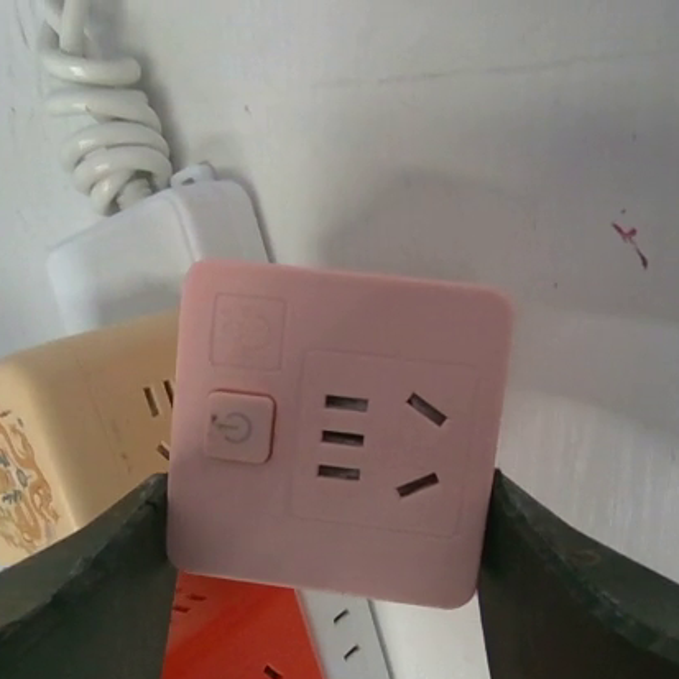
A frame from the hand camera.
Q: Leave the leftmost of the two items and take the other. Which one gets taken, the white adapter at <117, 267> or the pink cube adapter at <341, 377>?
A: the pink cube adapter
Q: If you stood behind the lens, would the white adapter at <117, 267> be on your right compared to the pink cube adapter at <341, 377>?
A: no
Q: If the gripper traveled in a straight line from the camera to each object, which trip would be shorter, the pink cube adapter at <341, 377> or the white adapter at <117, 267>?
A: the pink cube adapter
